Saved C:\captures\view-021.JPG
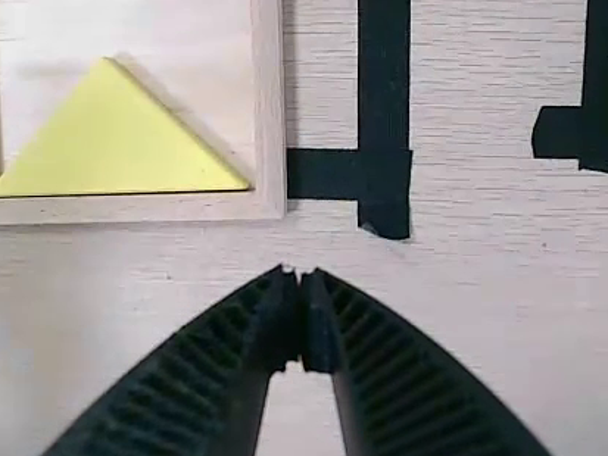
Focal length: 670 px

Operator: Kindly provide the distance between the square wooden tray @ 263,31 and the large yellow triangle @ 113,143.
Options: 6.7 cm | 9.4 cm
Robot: 6.7 cm
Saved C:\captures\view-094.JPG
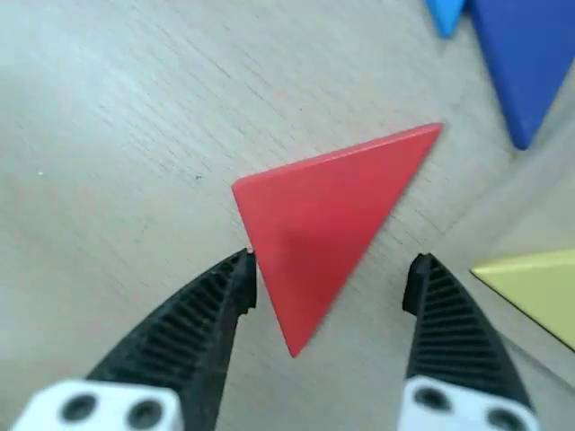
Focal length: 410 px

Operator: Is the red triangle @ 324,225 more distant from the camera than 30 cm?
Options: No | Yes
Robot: No
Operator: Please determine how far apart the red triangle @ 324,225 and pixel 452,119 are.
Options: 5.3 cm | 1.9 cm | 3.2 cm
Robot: 5.3 cm
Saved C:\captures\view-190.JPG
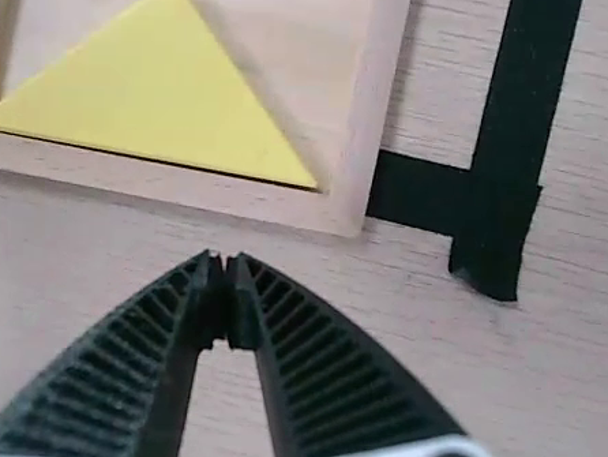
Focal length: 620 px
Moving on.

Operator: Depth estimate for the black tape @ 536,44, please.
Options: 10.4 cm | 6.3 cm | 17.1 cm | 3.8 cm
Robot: 17.1 cm
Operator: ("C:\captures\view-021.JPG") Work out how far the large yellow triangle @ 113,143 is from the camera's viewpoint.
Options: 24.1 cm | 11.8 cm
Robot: 24.1 cm
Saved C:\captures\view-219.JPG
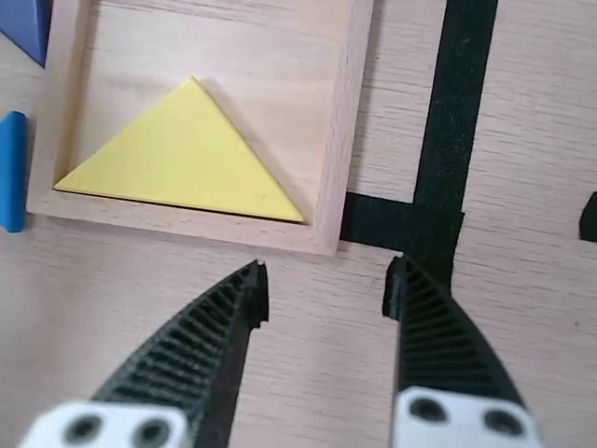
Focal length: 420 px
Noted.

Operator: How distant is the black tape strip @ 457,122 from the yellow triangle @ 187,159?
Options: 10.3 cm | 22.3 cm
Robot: 10.3 cm
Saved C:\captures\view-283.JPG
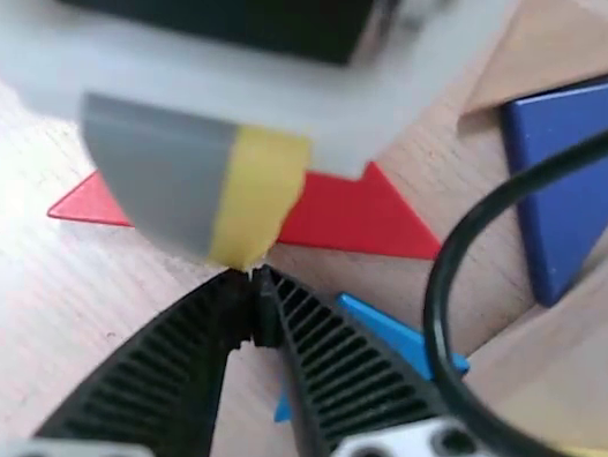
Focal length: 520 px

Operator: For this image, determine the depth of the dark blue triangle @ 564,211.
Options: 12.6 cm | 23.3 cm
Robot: 12.6 cm
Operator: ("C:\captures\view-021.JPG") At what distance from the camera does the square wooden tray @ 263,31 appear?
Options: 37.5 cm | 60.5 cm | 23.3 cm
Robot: 23.3 cm
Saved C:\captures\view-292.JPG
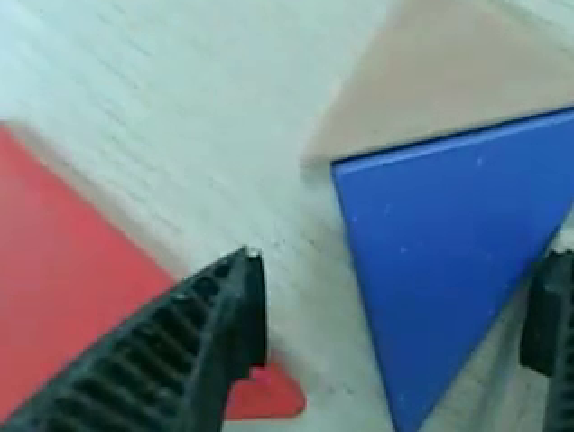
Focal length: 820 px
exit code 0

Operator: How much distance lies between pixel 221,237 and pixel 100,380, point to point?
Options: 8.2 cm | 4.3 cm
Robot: 4.3 cm
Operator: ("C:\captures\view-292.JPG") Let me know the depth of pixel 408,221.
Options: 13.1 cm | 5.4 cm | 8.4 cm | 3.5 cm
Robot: 13.1 cm
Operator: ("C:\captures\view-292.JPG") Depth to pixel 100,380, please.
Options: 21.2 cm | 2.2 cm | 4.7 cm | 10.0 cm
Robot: 10.0 cm
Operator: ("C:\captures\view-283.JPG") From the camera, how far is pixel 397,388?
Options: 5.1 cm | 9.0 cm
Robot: 9.0 cm
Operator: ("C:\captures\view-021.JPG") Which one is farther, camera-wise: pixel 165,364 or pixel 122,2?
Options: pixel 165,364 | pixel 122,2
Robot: pixel 122,2
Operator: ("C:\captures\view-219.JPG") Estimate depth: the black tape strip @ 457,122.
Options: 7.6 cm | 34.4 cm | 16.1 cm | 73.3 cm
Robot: 16.1 cm
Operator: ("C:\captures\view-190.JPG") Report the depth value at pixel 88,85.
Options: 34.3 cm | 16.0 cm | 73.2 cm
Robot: 16.0 cm
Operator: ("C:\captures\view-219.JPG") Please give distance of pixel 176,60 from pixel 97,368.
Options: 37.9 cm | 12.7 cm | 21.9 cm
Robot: 12.7 cm
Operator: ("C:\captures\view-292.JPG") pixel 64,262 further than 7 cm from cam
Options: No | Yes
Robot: Yes
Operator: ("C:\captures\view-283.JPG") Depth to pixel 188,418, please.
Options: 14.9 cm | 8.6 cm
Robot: 8.6 cm
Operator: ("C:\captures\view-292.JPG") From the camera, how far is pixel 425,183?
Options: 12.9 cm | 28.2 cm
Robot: 12.9 cm
